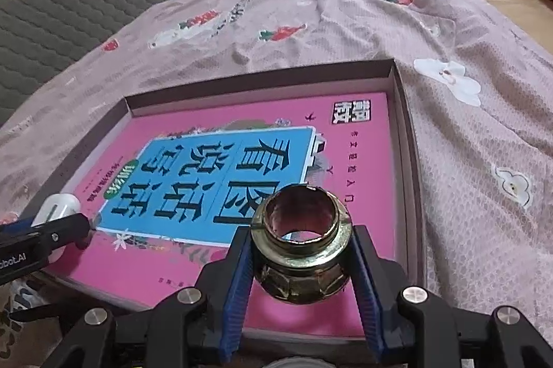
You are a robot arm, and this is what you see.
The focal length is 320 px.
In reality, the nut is 3 centimeters wide.
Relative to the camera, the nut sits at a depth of 10 centimeters.
